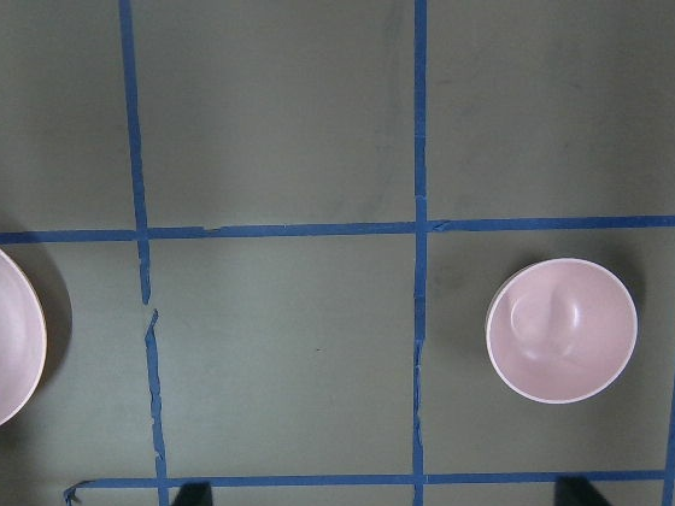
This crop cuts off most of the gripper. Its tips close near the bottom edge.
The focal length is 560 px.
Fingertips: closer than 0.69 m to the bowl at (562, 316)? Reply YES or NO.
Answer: YES.
